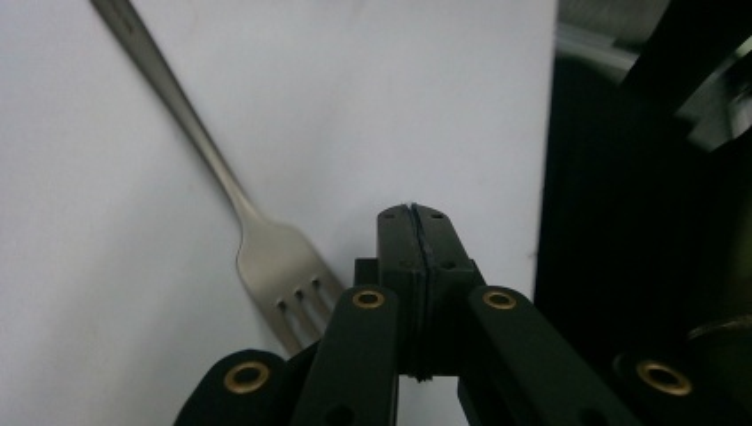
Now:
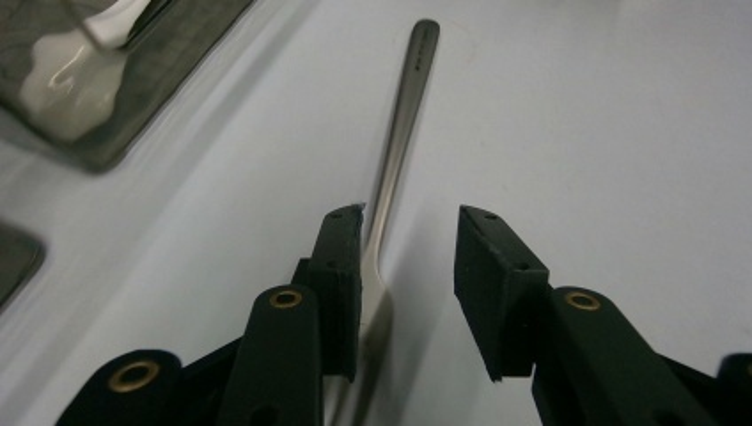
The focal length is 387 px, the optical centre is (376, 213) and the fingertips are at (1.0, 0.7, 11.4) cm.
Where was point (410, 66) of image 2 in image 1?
[119, 26]
